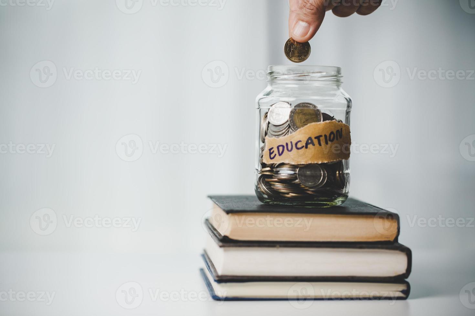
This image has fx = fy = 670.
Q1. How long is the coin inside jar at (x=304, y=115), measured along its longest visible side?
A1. 2.6 cm

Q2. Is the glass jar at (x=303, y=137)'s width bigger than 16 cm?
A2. No

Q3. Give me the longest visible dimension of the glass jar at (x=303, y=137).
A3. 11.1 cm

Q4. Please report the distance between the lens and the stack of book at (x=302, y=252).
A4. 50.3 cm

